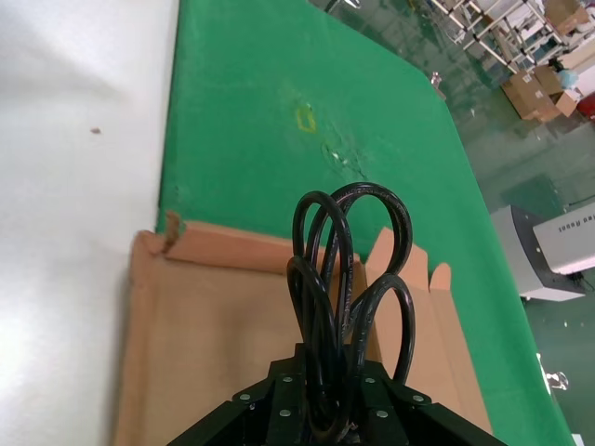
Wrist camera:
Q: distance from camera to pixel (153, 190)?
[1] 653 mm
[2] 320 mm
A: [2] 320 mm
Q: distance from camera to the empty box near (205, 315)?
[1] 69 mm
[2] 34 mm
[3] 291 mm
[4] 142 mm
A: [3] 291 mm
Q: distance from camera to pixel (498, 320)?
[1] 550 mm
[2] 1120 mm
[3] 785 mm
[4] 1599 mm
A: [1] 550 mm
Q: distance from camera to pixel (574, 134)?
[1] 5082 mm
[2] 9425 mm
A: [1] 5082 mm
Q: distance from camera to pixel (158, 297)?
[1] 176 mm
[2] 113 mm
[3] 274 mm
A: [3] 274 mm
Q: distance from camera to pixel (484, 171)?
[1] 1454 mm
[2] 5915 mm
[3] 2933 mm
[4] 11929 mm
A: [3] 2933 mm
